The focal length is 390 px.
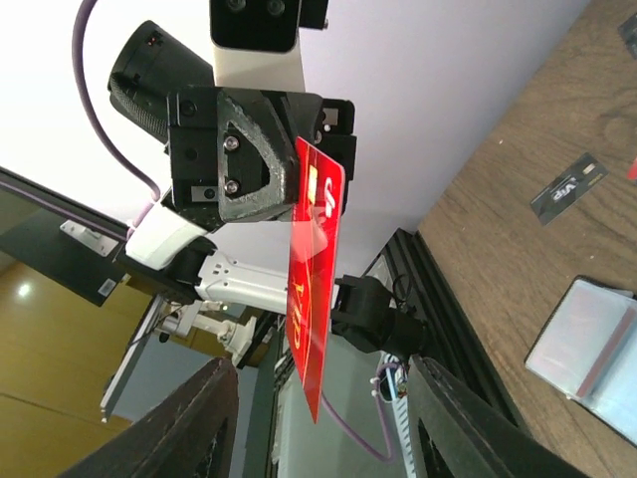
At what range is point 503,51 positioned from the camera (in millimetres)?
663

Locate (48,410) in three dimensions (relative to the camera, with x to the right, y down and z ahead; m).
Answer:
(-2.110, 1.351, 3.022)

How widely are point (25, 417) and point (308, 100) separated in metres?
3.841

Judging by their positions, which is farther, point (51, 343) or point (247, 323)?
point (51, 343)

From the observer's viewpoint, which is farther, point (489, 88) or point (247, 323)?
point (247, 323)

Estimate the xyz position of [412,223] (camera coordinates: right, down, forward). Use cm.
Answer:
(20.4, -3.3, 82.4)

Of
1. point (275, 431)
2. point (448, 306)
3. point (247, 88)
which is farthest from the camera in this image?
point (275, 431)

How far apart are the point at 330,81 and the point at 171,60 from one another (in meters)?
0.480

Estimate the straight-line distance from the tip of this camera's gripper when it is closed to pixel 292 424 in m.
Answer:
0.847

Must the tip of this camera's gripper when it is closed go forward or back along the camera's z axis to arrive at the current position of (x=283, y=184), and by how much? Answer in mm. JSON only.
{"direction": "forward", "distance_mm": 45}

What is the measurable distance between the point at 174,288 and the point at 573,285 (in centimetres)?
46.3

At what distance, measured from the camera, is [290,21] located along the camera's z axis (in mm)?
189

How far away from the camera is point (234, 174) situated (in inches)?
7.54

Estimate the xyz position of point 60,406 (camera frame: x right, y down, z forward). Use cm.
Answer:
(-204.5, 133.9, 306.4)

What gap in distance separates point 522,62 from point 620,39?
0.639ft

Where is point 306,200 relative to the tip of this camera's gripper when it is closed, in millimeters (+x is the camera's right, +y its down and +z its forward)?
(-5, -47, 37)

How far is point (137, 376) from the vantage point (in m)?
3.678

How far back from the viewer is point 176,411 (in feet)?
0.214

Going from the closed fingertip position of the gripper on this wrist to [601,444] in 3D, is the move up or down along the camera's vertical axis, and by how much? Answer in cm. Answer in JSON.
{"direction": "down", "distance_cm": 12.7}

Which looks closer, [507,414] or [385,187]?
[507,414]

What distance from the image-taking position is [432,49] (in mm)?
660

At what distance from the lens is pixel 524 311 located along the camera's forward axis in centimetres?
43.0

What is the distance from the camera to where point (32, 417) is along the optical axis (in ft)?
9.771

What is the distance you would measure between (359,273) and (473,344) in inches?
16.71

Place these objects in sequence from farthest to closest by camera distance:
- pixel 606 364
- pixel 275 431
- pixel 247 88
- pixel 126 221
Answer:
pixel 275 431
pixel 126 221
pixel 606 364
pixel 247 88

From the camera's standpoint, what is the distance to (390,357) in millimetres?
621

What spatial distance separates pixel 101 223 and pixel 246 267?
0.453 meters
